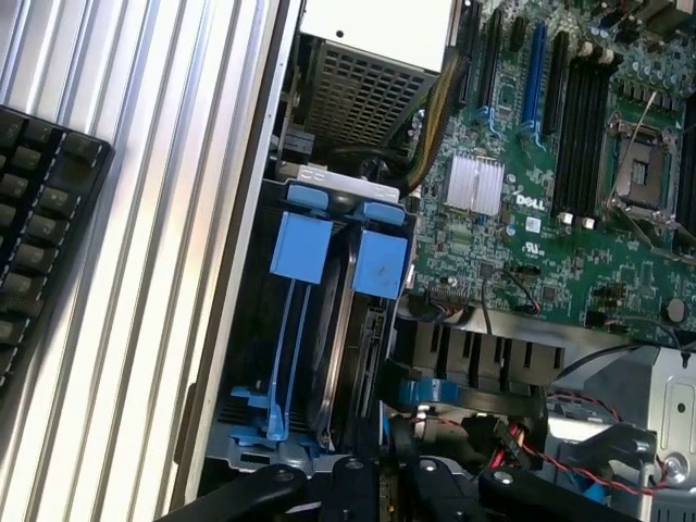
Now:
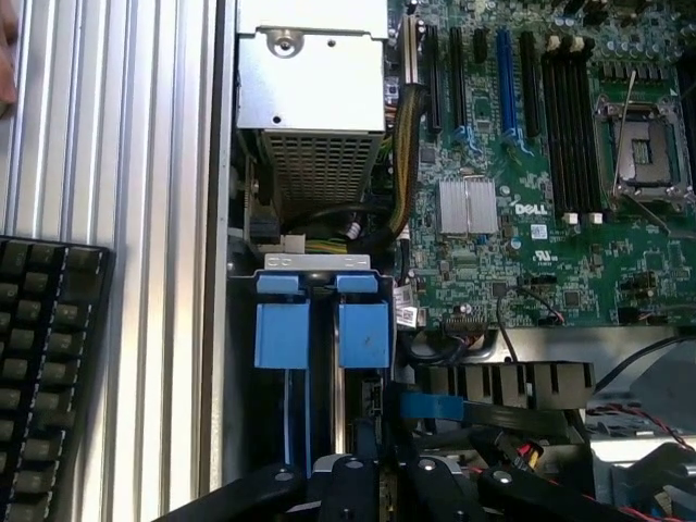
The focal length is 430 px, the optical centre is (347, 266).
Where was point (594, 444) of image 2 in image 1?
[550, 421]
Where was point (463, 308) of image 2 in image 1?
[451, 280]
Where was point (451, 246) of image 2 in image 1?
[451, 219]
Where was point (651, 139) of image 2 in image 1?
[650, 163]
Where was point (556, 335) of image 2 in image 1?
[527, 324]
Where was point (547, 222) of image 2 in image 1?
[542, 218]
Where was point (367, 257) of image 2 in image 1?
[396, 191]
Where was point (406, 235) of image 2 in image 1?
[417, 194]
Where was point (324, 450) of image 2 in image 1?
[310, 374]
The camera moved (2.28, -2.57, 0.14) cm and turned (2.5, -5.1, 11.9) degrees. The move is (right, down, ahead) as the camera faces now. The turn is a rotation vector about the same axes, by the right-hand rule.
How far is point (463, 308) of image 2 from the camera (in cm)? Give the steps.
Same point in image 1: (451, 280)
Lens distortion: small
Without the rotation = (451, 280) rotated by (-2.5, 5.1, -11.9) degrees = (495, 273)
Disparity in y = 273 − 308 = -35 px
Pixels from centre = 273 − 266 = 7 px
Depth = (focal length × move down − pixels from centre × move ahead) ÷ disparity = (430 × (-2.57) − 7 × 0.14) ÷ (-35) = (-1105.1 − 0.98) ÷ (-35) = -1106.08 ÷ (-35) = 31.6 cm
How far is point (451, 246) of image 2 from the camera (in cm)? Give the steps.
Same point in image 1: (451, 219)
Lens distortion: small
Without the rotation = (451, 219) rotated by (-2.5, 5.1, -11.9) degrees = (481, 212)
Disparity in y = 212 − 246 = -34 px
Pixels from centre = 212 − 266 = -54 px
Depth = (focal length × move down − pixels from centre × move ahead) ÷ disparity = (430 × (-2.57) − (-54) × 0.14) ÷ (-34) = (-1105.1 − (-7.56)) ÷ (-34) = -1097.54 ÷ (-34) = 32.3 cm
